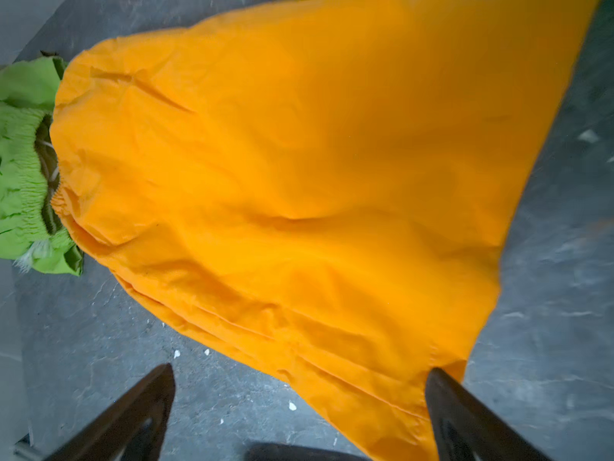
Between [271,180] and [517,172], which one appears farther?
[271,180]

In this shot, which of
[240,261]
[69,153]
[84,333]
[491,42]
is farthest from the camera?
[84,333]

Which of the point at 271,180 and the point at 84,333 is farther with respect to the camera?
the point at 84,333

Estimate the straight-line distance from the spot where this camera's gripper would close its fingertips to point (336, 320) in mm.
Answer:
114

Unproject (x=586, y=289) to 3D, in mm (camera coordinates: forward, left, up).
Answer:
(158, -166, -33)

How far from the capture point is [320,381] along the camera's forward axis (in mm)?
201

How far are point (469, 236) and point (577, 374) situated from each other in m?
0.098

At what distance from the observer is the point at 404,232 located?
179 mm

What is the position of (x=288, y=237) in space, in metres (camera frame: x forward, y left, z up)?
(0.215, 0.016, -0.006)

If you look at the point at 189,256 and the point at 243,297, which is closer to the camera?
the point at 243,297

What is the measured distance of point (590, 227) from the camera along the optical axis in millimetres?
156

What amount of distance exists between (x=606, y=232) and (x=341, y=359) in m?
0.177

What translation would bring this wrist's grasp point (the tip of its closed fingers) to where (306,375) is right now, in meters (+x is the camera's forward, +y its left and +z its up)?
(0.112, -0.003, -0.058)

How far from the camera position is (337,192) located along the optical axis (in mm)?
197

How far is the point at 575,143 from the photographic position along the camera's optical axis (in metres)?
0.157

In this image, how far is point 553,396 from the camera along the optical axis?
0.543ft

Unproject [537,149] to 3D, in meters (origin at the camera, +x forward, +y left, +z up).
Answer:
(0.159, -0.139, 0.046)

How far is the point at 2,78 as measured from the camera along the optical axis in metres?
0.390

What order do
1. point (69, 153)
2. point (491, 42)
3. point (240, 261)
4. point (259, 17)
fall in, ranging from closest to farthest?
point (491, 42), point (259, 17), point (240, 261), point (69, 153)

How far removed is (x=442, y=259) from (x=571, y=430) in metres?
0.122

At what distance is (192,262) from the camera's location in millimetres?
278

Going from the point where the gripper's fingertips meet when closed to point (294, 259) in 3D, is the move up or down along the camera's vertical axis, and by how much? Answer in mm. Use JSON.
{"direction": "up", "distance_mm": 28}

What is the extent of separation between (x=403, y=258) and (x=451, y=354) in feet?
0.231

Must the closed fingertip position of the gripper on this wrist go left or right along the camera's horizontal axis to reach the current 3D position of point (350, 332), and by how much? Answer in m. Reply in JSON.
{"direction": "right", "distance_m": 0.036}

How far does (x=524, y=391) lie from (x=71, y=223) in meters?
0.471

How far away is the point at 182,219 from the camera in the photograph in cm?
27.1

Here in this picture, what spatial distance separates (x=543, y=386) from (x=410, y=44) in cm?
22.1
